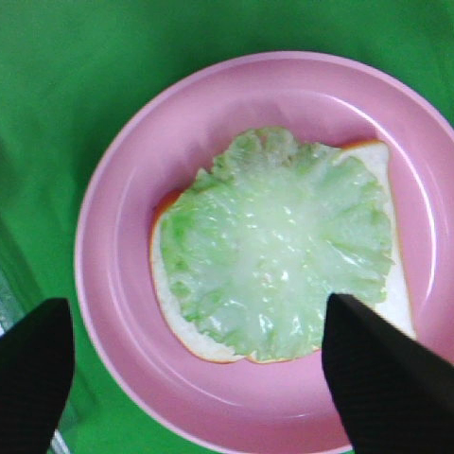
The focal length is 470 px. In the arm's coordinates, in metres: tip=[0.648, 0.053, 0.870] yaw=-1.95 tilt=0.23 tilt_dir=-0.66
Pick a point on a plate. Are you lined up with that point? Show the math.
Plate: pixel (239, 407)
Going straight down, the gripper lands at: (177, 237)
Error right in the image ≈ 0.037 m
Error up in the image ≈ -0.099 m
Image right, in the arm's axes = (cos(yaw), sin(yaw)) = (cos(-1.95), sin(-1.95)) = (-0.370, -0.929)
Image up, in the arm's axes = (-sin(yaw), cos(yaw)) = (0.929, -0.370)
Move = error right · image right + error up · image up = 0.037 · (-0.370, -0.929) + (-0.099) · (0.929, -0.370) = (-0.106, 0.002) m
New position = tip + move = (0.648, 0.053) + (-0.106, 0.002) = (0.542, 0.055) m
Length of the move = √((-0.106)² + 0.002²) = 0.106 m
Lined up (within 0.02 m)? 0.106 ≥ 0.02, so no
